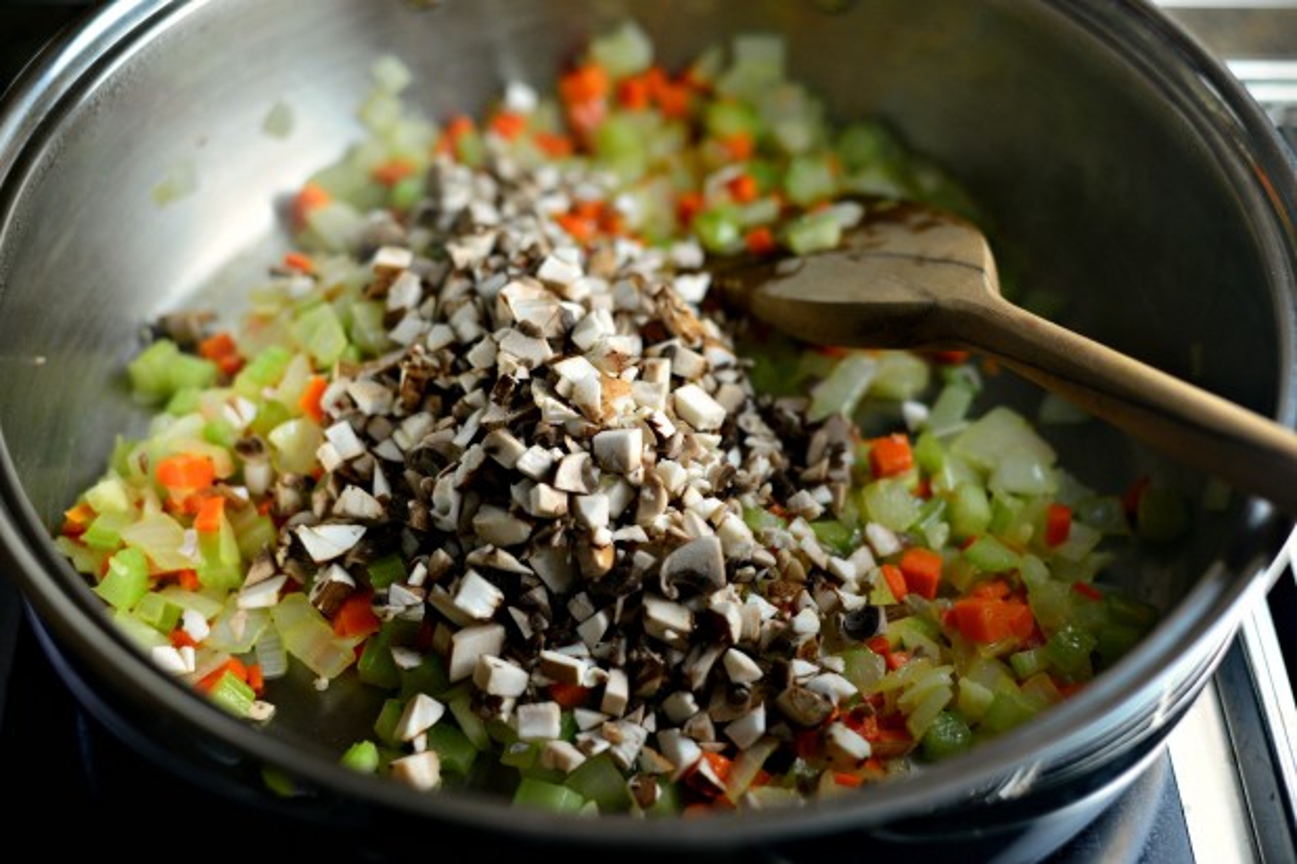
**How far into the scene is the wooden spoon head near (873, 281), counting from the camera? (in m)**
about 0.489 m

